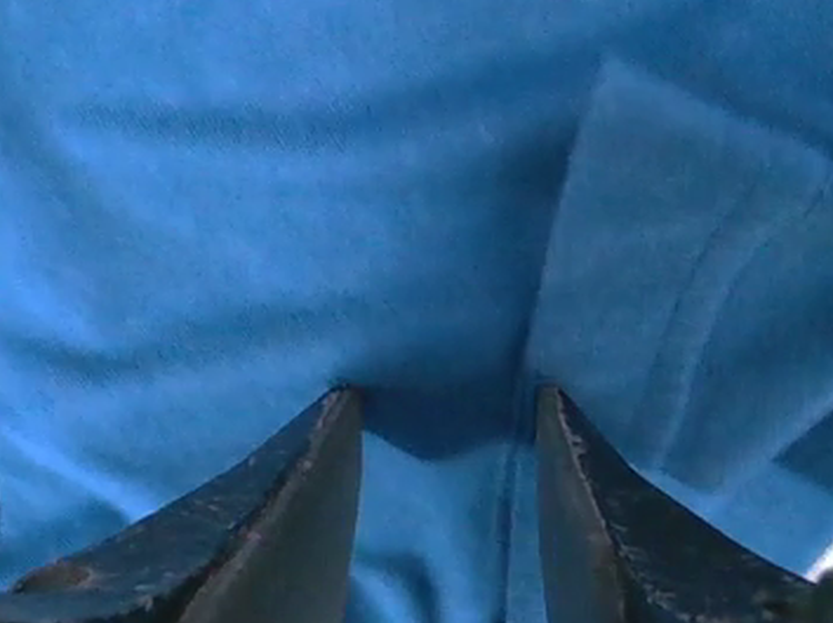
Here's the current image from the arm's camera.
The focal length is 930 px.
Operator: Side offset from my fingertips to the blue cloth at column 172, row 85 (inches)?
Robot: 1.5 in to the left
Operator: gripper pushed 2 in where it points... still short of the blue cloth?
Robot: No
